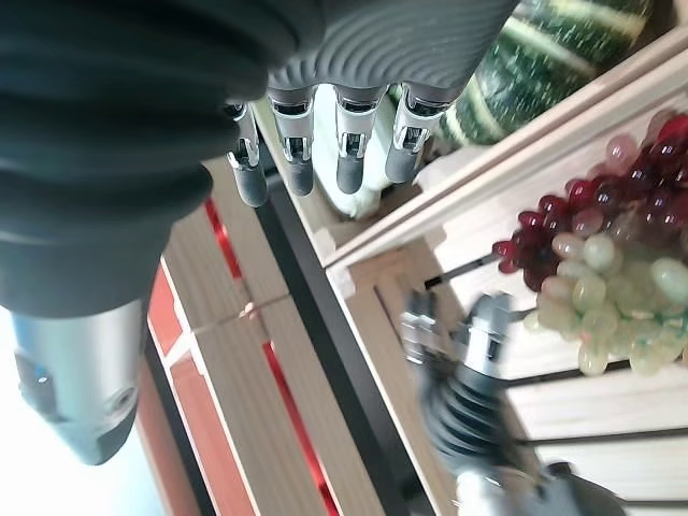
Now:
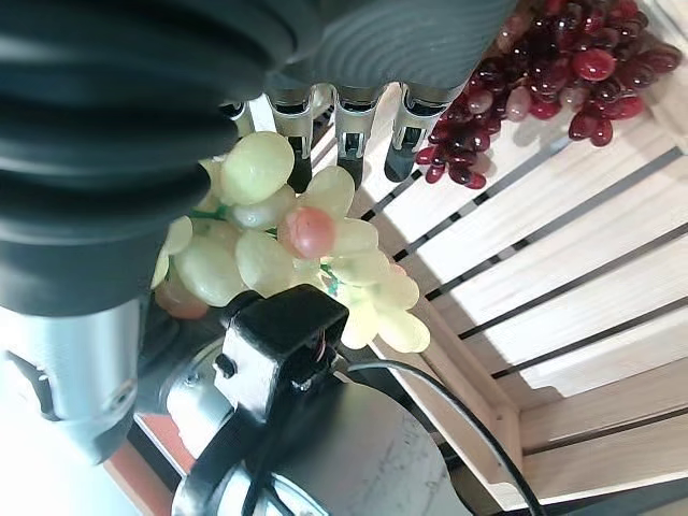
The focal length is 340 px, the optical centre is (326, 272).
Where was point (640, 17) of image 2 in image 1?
out of view
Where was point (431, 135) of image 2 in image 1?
[520, 233]
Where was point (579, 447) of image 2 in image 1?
out of view
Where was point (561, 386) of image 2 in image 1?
out of view
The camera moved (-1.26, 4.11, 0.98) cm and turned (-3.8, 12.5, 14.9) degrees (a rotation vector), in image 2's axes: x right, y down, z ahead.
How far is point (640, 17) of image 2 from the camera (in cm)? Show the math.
Match in image 1: out of view, so can't triangulate
Depth by eye: about 25.1 cm
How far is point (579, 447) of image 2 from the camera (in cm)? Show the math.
Match in image 1: out of view, so can't triangulate
Depth by eye: about 38.1 cm
